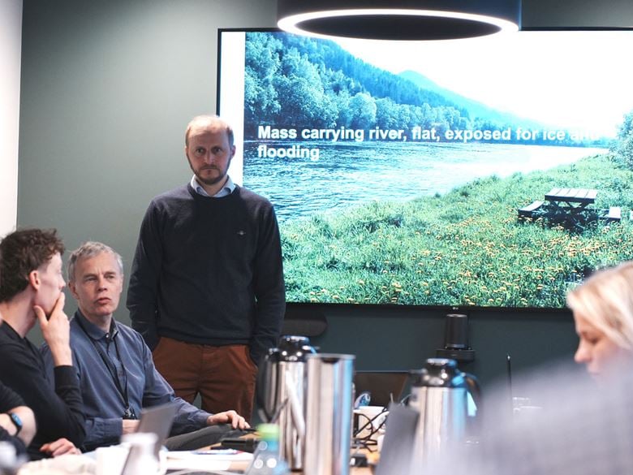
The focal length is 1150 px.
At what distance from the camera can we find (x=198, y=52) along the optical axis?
21.2ft

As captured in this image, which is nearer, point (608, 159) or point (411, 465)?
point (411, 465)

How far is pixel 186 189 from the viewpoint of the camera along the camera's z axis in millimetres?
5706

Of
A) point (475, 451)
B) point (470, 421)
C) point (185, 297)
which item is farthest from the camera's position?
point (185, 297)

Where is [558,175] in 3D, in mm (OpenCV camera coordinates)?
(1318, -336, 6297)

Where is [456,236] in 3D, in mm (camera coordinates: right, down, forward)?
(763, -4, 6288)

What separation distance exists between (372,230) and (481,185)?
642 millimetres

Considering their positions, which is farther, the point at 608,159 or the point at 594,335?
the point at 608,159

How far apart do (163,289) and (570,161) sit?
91.3 inches

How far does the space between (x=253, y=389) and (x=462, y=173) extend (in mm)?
1723

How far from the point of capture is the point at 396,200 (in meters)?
6.33

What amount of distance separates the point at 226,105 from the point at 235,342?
148 cm

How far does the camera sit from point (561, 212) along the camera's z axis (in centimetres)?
628

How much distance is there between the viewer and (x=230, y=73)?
251 inches

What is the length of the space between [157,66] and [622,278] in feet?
14.8

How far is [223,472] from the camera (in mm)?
3064

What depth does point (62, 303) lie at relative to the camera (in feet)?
13.4

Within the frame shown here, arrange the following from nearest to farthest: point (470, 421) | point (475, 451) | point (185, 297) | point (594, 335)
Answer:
point (475, 451)
point (594, 335)
point (470, 421)
point (185, 297)

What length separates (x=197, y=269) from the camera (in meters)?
5.62

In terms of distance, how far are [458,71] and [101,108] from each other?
6.63 ft

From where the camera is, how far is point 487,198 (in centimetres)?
630

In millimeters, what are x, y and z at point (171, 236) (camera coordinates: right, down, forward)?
(-715, -4, 5649)
